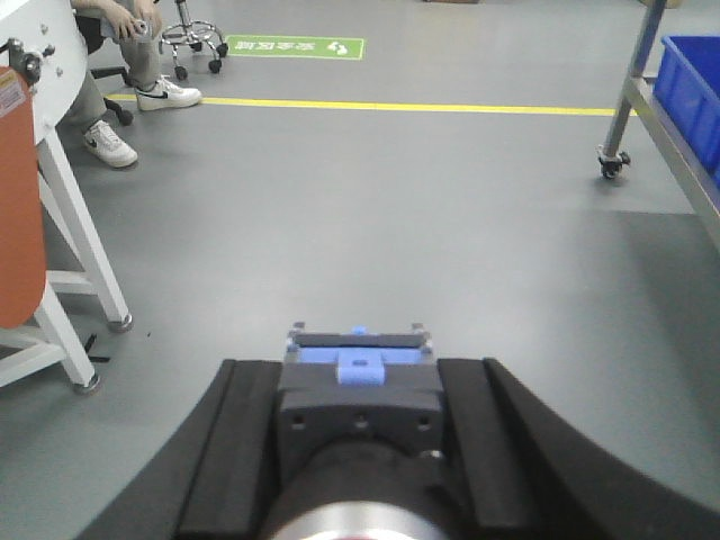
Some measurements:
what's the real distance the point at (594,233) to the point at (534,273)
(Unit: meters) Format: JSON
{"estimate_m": 0.30}

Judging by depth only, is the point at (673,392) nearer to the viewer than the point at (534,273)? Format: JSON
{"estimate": true}

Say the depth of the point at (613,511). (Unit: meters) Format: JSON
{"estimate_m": 0.07}

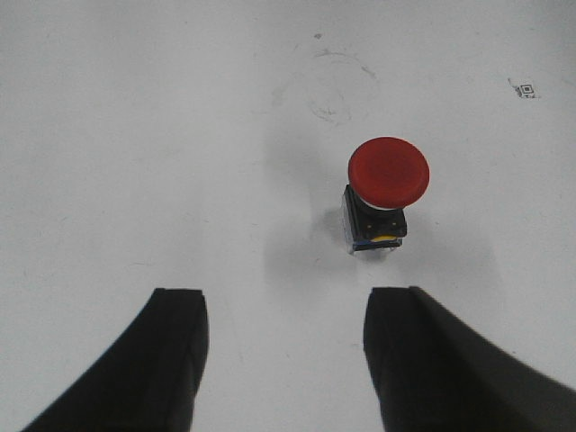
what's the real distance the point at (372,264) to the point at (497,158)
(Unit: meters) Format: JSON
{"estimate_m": 0.12}

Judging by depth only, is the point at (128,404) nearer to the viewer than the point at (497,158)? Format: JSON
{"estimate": true}

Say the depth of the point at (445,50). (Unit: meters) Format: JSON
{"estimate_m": 0.34}

